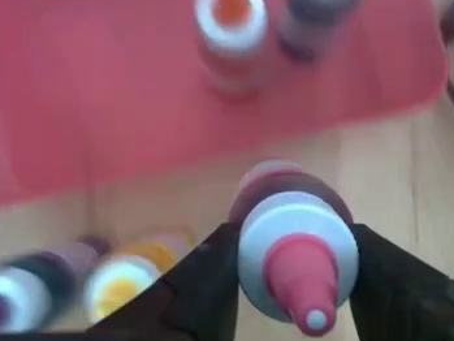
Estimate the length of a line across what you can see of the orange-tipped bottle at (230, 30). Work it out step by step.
True size ≈ 2.6 cm
Endpoints: (199, 30), (266, 30)
Size in pixels = 266 - 199 = 67 px
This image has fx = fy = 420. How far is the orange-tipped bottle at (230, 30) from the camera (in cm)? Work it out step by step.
Depth = focal length * true size / size in pixels = 420 * 2.6 / 67 = 16.3 cm
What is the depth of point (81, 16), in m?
0.256
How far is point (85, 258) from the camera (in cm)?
21.4
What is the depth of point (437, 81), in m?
0.198
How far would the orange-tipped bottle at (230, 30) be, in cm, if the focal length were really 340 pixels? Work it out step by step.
Depth = focal length * true size / size in pixels = 340 * 2.6 / 67 = 13.2 cm
